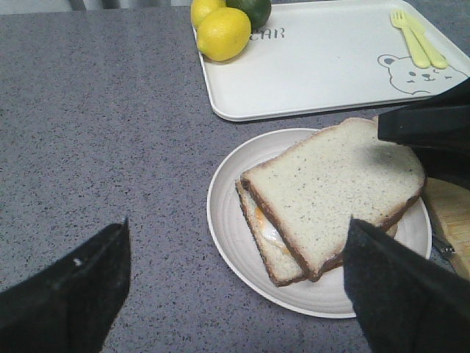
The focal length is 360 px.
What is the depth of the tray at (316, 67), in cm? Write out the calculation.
Physical span: about 37.3 cm
Opposite edges: (203, 69), (450, 40)
Apparent span = sqrt((450 - 203)^2 + (69 - 40)^2) = 249 px
Depth = focal length * physical span / apparent span = 360 * 37.3 / 249 = 53.9 cm
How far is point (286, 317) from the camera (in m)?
0.288
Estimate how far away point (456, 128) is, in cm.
23.6
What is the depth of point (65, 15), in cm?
59.3
